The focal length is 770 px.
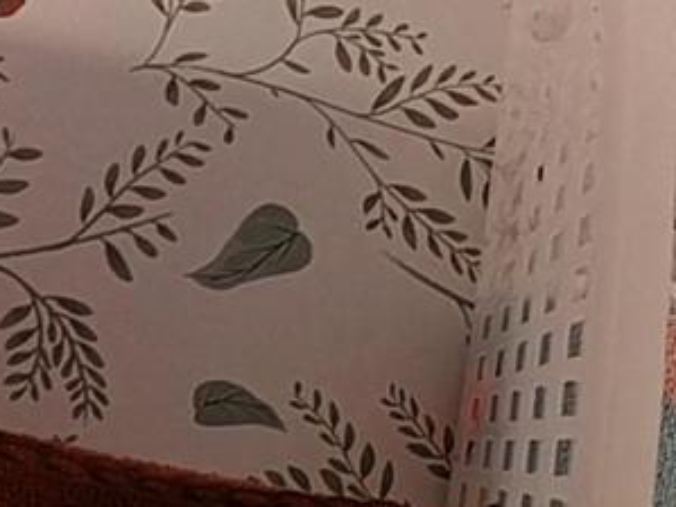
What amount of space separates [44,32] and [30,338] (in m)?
0.07

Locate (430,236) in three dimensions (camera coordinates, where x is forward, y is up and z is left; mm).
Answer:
(211, 5, -25)

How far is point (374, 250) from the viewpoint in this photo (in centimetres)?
20.3

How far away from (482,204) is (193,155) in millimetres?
84

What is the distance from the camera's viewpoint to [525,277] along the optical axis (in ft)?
0.54

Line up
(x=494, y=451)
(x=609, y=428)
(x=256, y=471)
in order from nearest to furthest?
(x=609, y=428) < (x=494, y=451) < (x=256, y=471)

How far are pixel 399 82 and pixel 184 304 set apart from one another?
0.288 feet

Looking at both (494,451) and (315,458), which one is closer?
(494,451)

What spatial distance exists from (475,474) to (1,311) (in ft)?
0.37

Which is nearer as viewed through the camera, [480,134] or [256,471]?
[256,471]

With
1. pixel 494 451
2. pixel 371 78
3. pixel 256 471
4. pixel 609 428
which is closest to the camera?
pixel 609 428

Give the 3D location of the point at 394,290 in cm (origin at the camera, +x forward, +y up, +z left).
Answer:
(20.4, -1.0, -1.5)

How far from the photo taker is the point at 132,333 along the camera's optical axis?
0.577ft

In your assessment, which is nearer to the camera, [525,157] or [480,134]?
[525,157]

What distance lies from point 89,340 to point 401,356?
8.0cm

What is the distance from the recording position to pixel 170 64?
190mm

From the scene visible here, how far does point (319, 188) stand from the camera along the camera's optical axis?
20.1 cm

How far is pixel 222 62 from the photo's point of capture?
0.20 metres

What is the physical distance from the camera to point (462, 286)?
0.697 ft

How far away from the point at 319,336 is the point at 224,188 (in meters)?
0.04

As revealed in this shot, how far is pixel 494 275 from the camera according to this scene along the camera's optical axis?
0.640ft

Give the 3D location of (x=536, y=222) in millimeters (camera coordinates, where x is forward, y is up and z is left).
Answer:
(166, 6, -44)

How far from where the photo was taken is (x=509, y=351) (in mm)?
166
